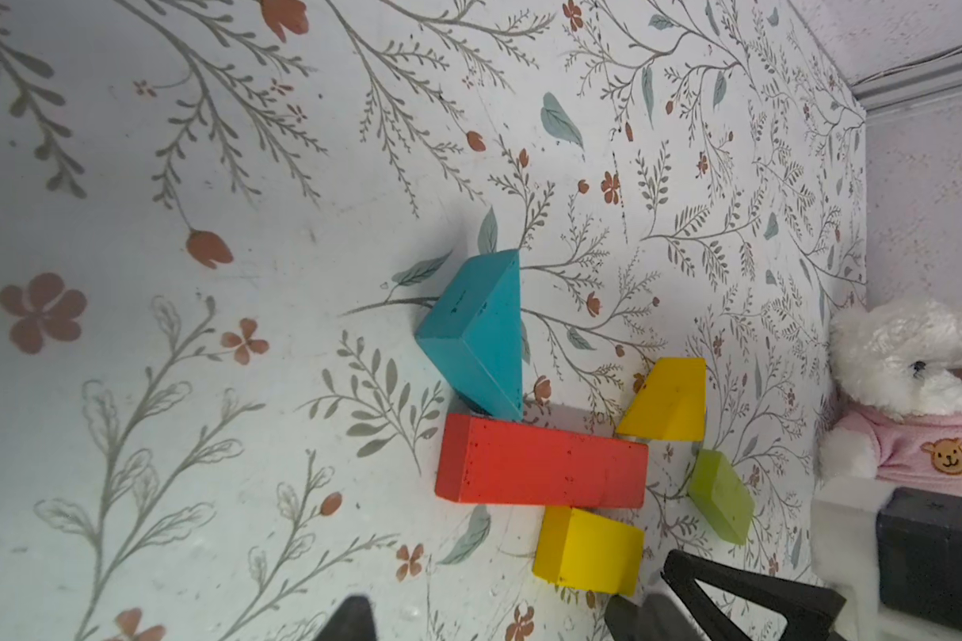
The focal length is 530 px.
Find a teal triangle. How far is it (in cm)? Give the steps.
Pixel: (476, 327)
Edge pixels: (416, 339), (522, 335)
Apparent size = sqrt((522 - 416)**2 + (339 - 335)**2) = 106 px
True size ~ 3.8 cm
Distance = focal length * true size / apparent size = 530 * 3.8 / 106 = 19.0 cm
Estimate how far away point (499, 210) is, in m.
0.224
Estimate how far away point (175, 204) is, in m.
0.145
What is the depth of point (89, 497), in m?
0.131
